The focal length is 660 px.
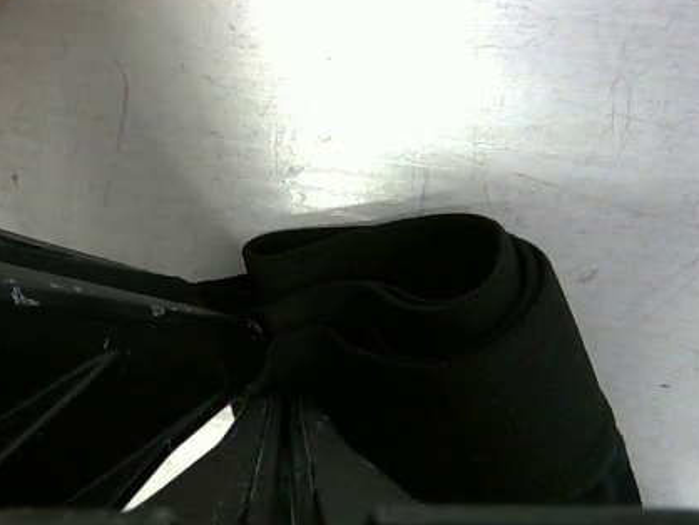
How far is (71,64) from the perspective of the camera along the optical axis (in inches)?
5.61

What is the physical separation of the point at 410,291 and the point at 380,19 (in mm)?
51

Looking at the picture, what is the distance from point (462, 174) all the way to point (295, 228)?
0.123 ft

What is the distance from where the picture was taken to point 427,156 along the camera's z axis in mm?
133

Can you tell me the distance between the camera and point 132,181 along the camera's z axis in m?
0.150

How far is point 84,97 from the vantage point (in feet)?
0.475

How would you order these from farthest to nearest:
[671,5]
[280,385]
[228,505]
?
[280,385], [671,5], [228,505]

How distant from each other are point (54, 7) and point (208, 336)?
0.259ft

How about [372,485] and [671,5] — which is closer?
[372,485]

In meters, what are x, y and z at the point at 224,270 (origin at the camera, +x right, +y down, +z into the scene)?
(-0.029, 0.002, 0.154)

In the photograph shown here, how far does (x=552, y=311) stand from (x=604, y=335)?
0.087 ft

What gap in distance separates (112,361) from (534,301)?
0.074 metres

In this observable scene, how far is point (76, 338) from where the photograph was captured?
0.340 feet

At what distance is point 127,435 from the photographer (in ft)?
0.380

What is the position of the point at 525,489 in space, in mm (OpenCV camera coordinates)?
(31, 40, 118)

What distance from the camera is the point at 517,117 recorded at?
0.414 feet

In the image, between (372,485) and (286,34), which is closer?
(372,485)

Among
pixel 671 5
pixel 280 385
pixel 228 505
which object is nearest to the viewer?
pixel 228 505

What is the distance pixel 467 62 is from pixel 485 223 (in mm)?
29

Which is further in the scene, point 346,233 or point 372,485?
point 346,233

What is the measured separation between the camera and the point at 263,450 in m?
0.105

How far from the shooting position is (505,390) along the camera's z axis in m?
0.115

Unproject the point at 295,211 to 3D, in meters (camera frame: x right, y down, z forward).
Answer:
(-0.012, -0.011, 0.144)
